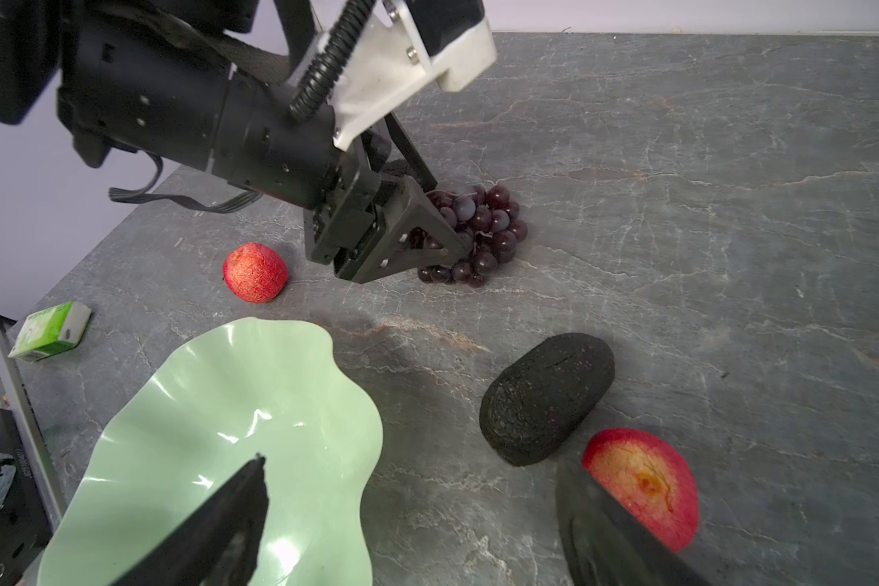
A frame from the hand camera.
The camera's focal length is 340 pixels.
Input: Which side border of the image, left or right, has less space between it and the fruit bowl at (250, 391)?
Output: Left
Input: After exchanging the two side halves of this picture, would the right half contain the red apple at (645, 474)?
Output: No
Input: Would the red apple survive a crop that discards everything to the left of the gripper?
Output: Yes
